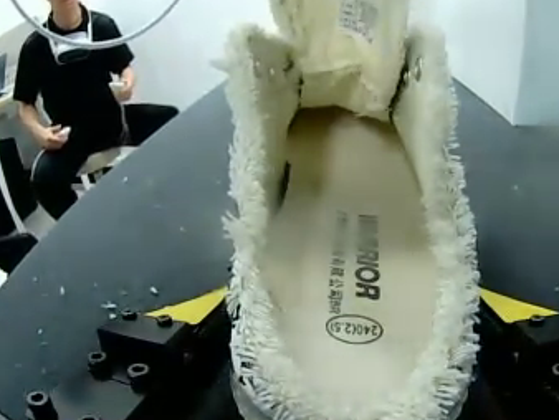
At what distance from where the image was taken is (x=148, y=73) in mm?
1670

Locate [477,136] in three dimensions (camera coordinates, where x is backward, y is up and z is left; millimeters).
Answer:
(-260, 62, -168)

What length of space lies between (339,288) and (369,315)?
14 millimetres

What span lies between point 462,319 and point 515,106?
0.290m

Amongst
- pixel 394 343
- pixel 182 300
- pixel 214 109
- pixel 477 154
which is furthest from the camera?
pixel 214 109

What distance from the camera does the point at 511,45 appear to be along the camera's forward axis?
0.252 meters

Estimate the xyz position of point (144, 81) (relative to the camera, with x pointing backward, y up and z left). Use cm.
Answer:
(-170.1, 65.4, 75.5)

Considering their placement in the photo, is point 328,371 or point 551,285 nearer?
point 328,371

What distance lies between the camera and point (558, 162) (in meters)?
0.205

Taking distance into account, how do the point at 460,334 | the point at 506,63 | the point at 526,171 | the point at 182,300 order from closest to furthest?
the point at 460,334
the point at 182,300
the point at 526,171
the point at 506,63

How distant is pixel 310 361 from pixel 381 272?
42mm

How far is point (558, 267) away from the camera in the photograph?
12.7 centimetres

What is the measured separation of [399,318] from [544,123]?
301 millimetres

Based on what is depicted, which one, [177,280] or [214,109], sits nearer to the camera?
[177,280]

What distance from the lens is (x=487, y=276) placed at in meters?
0.136

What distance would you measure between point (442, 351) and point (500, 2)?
1.162 feet

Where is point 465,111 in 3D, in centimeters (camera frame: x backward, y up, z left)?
(-31.6, 10.2, -19.1)

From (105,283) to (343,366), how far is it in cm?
13.1

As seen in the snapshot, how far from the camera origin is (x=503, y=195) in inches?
7.24

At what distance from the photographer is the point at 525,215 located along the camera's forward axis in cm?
16.4

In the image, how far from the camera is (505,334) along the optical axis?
7.4cm

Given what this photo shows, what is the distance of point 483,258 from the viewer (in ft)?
0.478

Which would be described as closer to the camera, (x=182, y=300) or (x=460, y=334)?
(x=460, y=334)
